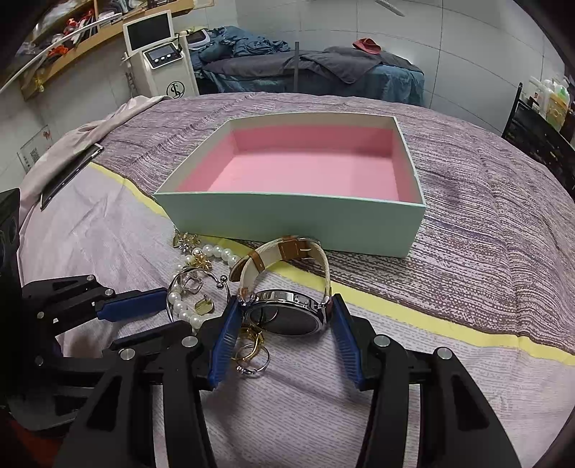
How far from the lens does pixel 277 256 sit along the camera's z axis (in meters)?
0.144

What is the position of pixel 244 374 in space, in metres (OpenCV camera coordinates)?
(-0.023, 0.073, 0.105)

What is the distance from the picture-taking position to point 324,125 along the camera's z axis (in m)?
0.218

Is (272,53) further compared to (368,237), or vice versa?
(272,53)

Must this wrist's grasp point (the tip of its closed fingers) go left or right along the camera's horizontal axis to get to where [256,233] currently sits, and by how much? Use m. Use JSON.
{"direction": "left", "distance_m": 0.023}

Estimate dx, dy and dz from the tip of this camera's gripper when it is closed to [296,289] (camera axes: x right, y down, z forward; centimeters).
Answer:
(0.5, -0.6, 1.1)

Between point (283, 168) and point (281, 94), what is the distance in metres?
0.329

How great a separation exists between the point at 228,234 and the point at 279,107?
1.047ft

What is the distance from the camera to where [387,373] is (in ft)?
0.185

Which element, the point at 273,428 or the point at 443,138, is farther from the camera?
the point at 443,138

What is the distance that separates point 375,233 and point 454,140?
0.820 ft

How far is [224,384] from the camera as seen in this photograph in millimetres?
102

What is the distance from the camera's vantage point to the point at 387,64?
1.973ft

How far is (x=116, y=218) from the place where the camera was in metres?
0.210

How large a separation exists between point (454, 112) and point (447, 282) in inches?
51.85

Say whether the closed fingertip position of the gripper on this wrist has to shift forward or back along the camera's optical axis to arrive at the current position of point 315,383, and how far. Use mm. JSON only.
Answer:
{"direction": "back", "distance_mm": 32}

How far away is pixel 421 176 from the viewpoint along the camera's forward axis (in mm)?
191

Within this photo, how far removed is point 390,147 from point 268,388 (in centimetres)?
24.7

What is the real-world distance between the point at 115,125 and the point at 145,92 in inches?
33.30

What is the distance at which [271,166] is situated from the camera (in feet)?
0.776

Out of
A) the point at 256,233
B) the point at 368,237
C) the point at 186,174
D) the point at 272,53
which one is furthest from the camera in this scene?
the point at 272,53

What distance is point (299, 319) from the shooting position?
0.331 ft

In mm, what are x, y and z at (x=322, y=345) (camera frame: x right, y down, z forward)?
(20, 57, 112)

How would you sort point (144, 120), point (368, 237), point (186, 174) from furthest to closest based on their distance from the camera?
1. point (144, 120)
2. point (186, 174)
3. point (368, 237)

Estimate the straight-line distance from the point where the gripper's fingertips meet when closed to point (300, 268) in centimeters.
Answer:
2.9

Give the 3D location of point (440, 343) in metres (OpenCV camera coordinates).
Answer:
(0.091, 0.060, 0.097)

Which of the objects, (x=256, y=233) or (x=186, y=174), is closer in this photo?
(x=256, y=233)
